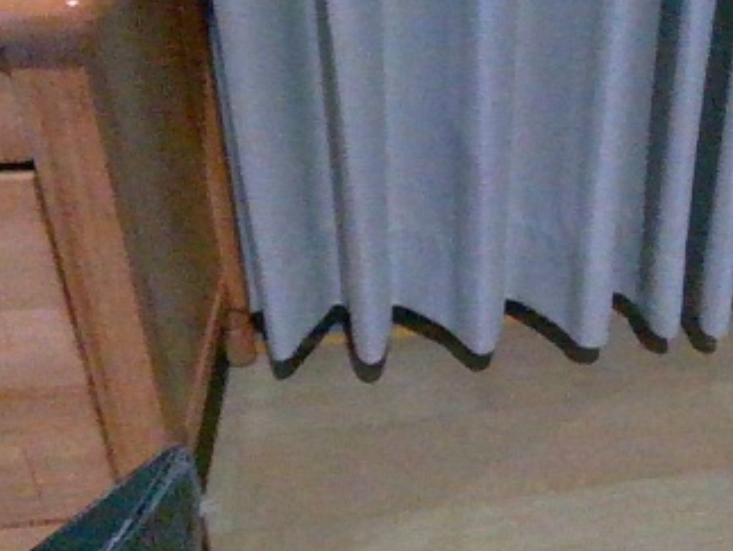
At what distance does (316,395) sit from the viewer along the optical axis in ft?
3.449

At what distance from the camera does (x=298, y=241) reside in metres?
0.944

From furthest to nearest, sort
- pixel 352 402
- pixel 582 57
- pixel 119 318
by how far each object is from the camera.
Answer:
1. pixel 352 402
2. pixel 582 57
3. pixel 119 318

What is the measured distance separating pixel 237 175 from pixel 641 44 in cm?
41.2

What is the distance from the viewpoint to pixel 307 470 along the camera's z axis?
0.950m

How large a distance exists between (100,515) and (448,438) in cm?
90.3

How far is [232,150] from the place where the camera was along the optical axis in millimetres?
917

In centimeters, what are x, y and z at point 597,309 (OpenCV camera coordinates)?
(24.8, 3.6, 94.9)

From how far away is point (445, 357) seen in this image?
1093 millimetres

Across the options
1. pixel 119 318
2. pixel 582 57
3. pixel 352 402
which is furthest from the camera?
pixel 352 402

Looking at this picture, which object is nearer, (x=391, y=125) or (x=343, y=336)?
(x=391, y=125)

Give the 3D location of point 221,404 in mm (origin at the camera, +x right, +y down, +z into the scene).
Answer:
(-161, 146, 1047)

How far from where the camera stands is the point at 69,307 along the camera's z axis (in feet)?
1.896

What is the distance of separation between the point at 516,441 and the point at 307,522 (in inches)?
9.29

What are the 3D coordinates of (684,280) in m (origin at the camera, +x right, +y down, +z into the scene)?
(0.364, 0.005, 1.002)

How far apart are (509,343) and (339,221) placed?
0.995 ft

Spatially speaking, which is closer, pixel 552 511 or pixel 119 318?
pixel 119 318

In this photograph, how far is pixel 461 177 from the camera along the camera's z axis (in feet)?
2.898

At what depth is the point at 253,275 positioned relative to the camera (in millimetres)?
980

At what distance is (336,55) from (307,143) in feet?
0.360

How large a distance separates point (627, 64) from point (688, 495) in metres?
0.427

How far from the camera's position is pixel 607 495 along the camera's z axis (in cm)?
87.9

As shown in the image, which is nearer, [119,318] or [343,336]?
[119,318]
